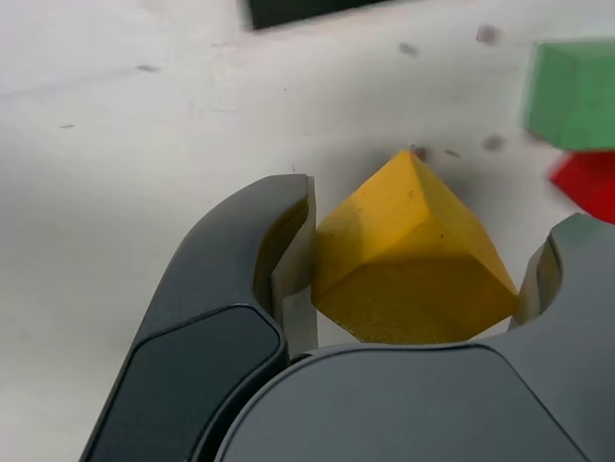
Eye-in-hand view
the point at column 169, row 229 distance from viewpoint	25 centimetres
nearer to lens (the point at column 493, row 147 / the point at column 191, row 22)	the point at column 191, row 22
viewer distance to the point at column 80, row 220	25 centimetres
the point at column 535, row 214 depth (from camera)	25 centimetres
nearer the camera, the point at column 413, row 41 or the point at column 570, row 212	the point at column 413, row 41
the point at column 493, row 147 → the point at column 191, row 22 length	17 centimetres
